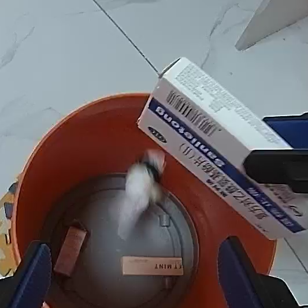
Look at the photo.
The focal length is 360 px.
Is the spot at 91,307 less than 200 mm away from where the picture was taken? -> No
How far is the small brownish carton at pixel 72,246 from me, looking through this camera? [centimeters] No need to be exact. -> Close to 48 cm.
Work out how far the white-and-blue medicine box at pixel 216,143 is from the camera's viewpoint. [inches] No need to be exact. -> Approximately 7 in.
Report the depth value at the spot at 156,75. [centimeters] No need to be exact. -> Estimated at 75 cm.
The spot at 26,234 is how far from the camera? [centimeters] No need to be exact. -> 29 cm, roughly.
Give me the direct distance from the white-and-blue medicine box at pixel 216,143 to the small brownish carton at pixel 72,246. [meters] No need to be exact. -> Roughly 0.36 m in a straight line.
